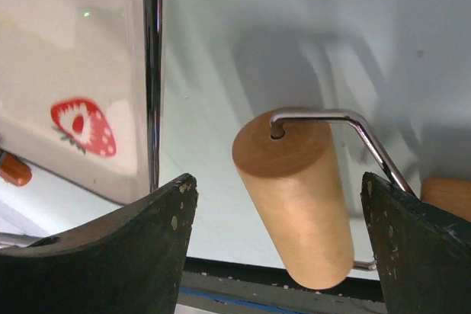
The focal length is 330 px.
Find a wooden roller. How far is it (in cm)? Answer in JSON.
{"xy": [286, 167], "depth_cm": 11.5}
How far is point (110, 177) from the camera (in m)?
0.252
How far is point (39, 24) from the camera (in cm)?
15.3
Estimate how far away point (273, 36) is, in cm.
11.7
